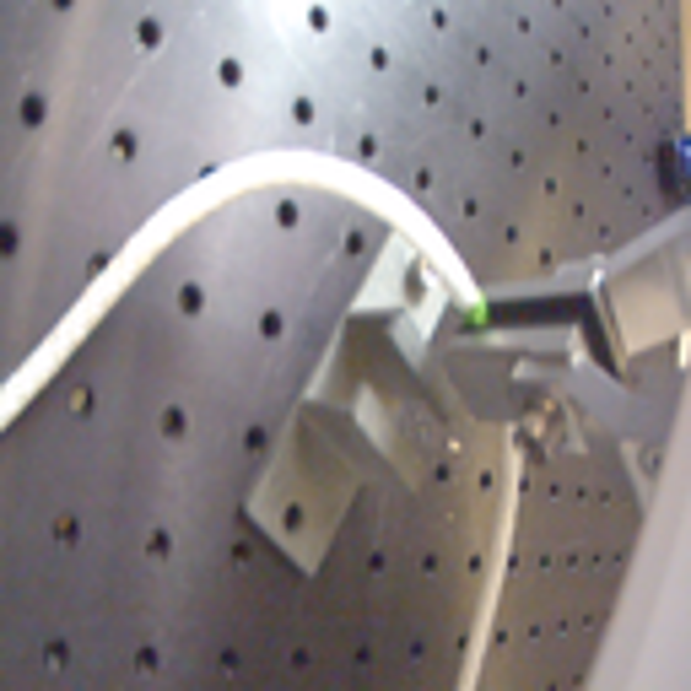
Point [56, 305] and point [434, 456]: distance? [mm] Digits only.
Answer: 129
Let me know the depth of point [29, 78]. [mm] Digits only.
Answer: 117
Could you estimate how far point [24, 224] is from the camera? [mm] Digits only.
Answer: 118
